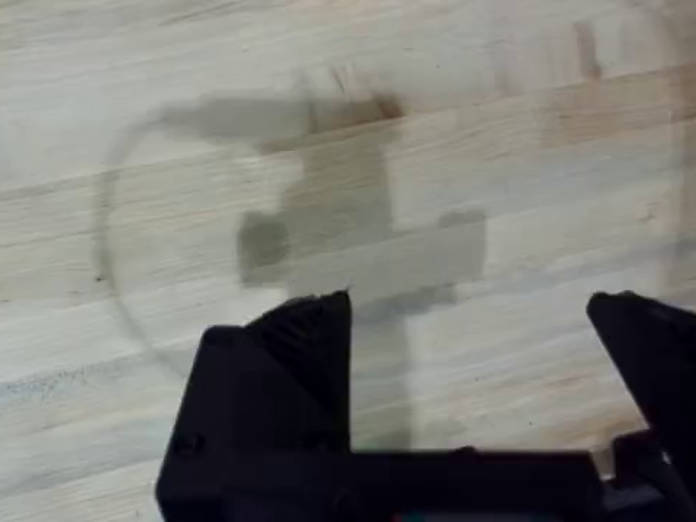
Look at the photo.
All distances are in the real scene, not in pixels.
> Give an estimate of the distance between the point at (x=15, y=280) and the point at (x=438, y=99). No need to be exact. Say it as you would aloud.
three hundred forty-six millimetres
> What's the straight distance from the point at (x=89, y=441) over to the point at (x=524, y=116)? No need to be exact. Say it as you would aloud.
four hundred thirty-two millimetres
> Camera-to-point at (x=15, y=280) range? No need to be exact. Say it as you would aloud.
three hundred ninety-two millimetres
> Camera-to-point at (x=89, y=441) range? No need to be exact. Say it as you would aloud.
four hundred twenty-one millimetres
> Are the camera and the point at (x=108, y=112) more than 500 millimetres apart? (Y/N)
N
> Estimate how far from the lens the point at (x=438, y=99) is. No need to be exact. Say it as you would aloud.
four hundred nine millimetres
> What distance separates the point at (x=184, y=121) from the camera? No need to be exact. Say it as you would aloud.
three hundred eighty-eight millimetres
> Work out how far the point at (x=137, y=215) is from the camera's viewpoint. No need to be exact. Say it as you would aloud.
three hundred ninety-five millimetres
